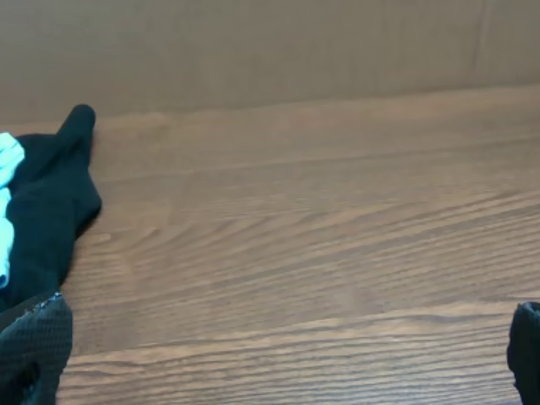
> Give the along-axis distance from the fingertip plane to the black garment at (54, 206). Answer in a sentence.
Along where the gripper points, the separation between its tips and the black garment at (54, 206) is 0.244 metres.
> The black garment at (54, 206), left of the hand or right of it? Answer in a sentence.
From the hand's current position, the black garment at (54, 206) is to the left.
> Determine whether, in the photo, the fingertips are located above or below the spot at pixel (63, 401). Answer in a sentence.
The fingertips appear above the spot at pixel (63, 401) in the photo.
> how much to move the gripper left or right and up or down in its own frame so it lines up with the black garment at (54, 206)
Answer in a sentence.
The sideways and vertical offset from the gripper's axis to the black garment at (54, 206) is 0.193 metres left and 0.127 metres down.
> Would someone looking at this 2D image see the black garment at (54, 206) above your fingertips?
Yes.
